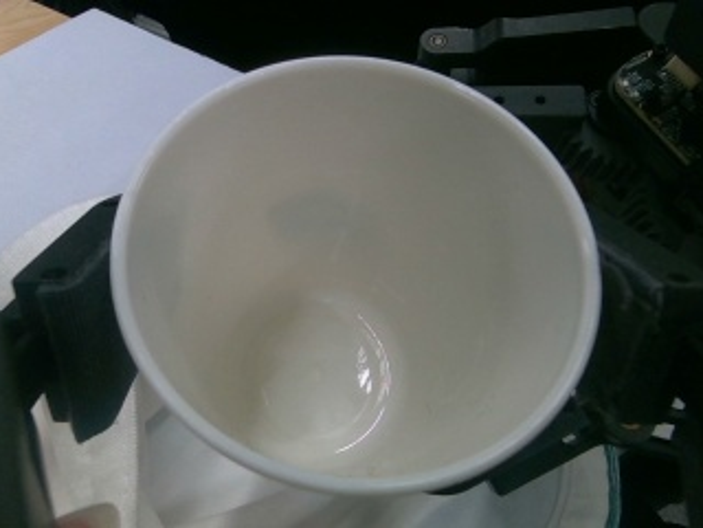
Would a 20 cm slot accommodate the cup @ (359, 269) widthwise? Yes
